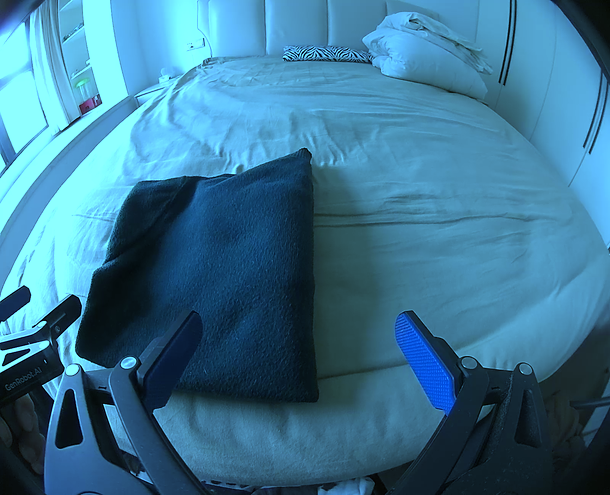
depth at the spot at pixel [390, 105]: 568mm
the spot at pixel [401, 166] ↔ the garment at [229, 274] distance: 323mm
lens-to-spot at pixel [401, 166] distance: 360mm
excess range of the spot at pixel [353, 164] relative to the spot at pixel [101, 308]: 168mm
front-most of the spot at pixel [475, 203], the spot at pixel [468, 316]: the spot at pixel [468, 316]
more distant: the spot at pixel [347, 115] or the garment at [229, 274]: the spot at pixel [347, 115]
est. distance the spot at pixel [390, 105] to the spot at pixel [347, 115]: 202mm
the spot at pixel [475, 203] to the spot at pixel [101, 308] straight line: 547mm
